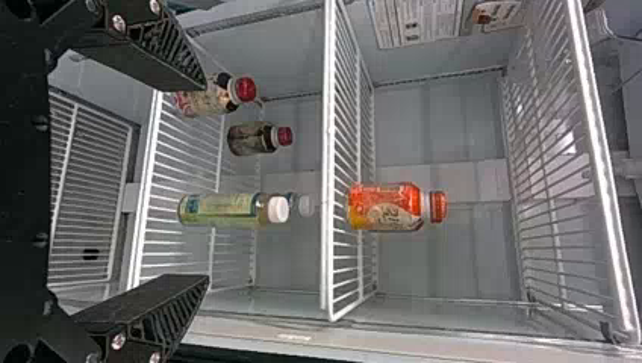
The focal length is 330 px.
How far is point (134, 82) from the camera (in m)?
0.761
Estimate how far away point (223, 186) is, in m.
0.721
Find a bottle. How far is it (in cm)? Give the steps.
Position in the image: (388, 207)
Opposite edges: (347, 207), (445, 207)
Apparent size = 445 - 347 = 98 px
True size ≈ 12.9 cm
Distance from the camera = focal length × true size / apparent size = 330 × 12.9 / 98 = 43.4 cm
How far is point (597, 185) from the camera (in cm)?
32.4
